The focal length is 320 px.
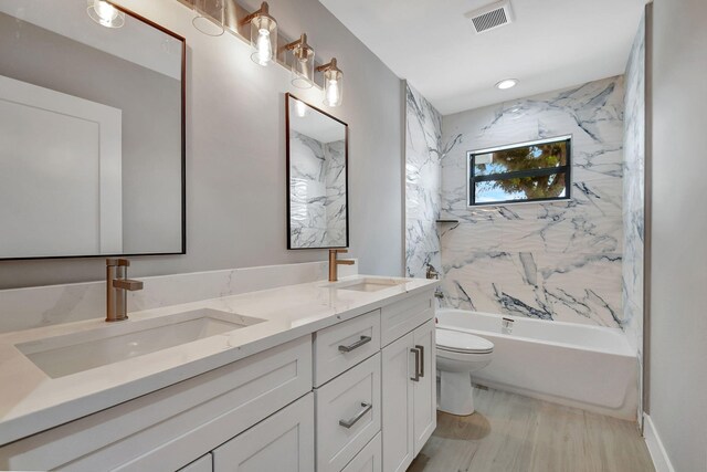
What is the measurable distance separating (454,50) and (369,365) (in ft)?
7.25

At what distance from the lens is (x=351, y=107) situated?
209cm

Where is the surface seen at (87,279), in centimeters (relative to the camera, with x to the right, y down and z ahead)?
(-78, 13, 94)

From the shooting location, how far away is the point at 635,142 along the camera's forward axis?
83.3 inches

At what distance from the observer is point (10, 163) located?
0.80 metres

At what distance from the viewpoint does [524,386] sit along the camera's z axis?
2369 mm

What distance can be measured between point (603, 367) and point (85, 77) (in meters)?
3.01

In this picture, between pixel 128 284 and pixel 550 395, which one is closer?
pixel 128 284

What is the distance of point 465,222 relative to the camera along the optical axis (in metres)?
3.35

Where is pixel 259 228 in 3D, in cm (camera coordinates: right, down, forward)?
(-43, -4, 146)

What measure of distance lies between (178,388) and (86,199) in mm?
693

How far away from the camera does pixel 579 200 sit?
2.81 metres

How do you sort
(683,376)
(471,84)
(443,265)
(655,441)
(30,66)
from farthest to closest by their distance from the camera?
1. (443,265)
2. (471,84)
3. (655,441)
4. (683,376)
5. (30,66)

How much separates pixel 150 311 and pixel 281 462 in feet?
2.02

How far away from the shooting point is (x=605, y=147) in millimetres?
2705

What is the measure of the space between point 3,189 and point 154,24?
0.69 m

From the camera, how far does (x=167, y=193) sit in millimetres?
1124

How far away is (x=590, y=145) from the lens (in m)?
2.77

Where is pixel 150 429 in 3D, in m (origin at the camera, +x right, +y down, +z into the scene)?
(-0.34, 0.33, 0.55)

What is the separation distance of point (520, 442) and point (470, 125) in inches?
110

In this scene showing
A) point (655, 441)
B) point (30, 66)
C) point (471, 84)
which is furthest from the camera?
point (471, 84)

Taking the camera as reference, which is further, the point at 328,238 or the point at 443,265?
the point at 443,265
